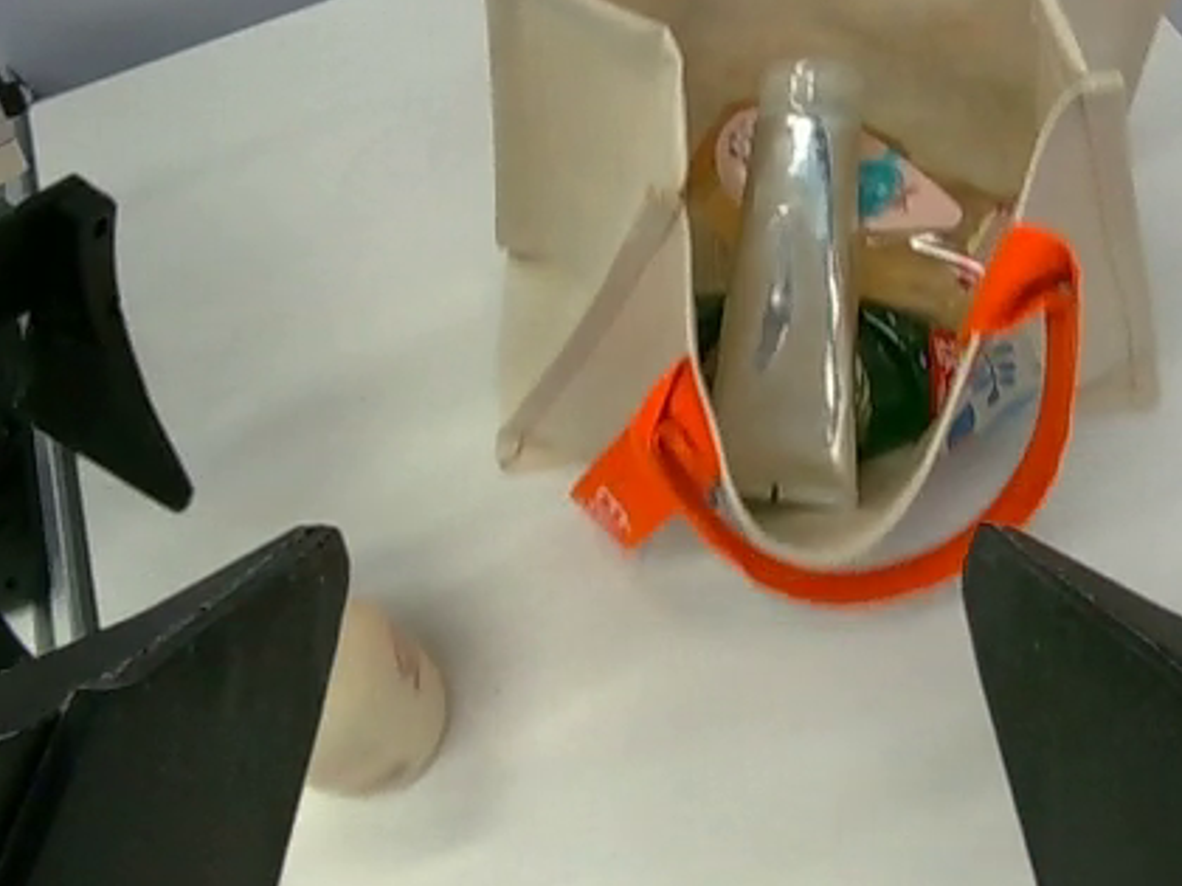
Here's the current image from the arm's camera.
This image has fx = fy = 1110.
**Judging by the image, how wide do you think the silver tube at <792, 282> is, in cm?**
5.3 centimetres

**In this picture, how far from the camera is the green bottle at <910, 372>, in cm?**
51.0 centimetres

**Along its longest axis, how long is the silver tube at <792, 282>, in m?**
0.208 metres

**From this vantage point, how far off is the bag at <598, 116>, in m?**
0.444 metres

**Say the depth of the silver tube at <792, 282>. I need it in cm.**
48.3 centimetres

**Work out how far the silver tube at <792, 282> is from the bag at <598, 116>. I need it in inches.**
4.4 inches

